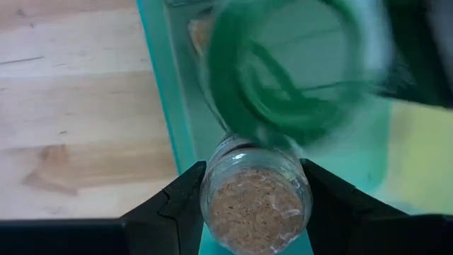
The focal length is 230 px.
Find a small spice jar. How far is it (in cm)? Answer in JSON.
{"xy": [255, 202], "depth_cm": 7.2}
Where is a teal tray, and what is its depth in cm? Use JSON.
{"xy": [166, 106], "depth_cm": 15.1}
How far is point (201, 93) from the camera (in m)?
0.151
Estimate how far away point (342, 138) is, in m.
0.186
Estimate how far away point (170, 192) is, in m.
0.073
